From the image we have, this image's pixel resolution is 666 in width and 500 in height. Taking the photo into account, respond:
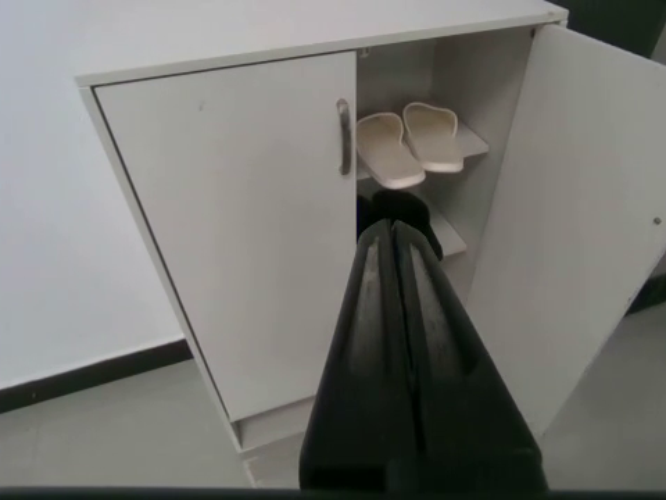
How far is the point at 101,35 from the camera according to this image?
41.8 centimetres

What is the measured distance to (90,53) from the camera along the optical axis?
1.284 ft

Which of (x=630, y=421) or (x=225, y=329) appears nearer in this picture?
(x=225, y=329)

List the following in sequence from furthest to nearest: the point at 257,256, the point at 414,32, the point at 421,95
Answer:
the point at 421,95, the point at 257,256, the point at 414,32

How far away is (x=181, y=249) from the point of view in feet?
1.654

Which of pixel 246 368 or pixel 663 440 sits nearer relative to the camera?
pixel 246 368

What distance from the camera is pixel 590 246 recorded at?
0.540 meters

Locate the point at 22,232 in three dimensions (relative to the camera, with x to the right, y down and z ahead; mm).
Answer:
(-484, -27, 732)

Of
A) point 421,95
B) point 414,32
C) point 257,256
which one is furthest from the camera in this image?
point 421,95

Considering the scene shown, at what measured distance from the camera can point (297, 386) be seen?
77.2 cm

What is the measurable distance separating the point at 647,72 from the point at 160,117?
0.448 metres

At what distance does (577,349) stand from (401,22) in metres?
0.483

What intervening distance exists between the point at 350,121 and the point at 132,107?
20.4 centimetres

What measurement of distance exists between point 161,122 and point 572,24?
60.1cm

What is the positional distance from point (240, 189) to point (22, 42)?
35.7 centimetres

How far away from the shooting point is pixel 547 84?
525 mm

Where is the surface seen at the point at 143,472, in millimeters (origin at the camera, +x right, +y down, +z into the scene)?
(-356, 418, 865)

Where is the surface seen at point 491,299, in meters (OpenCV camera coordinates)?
(0.274, 0.085, 0.778)

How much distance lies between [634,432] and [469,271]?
1.764 ft

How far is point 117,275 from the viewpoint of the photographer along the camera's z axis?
83.6 cm

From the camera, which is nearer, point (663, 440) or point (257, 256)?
point (257, 256)

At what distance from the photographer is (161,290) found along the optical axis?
0.890 meters

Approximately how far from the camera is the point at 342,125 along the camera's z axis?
0.471 meters
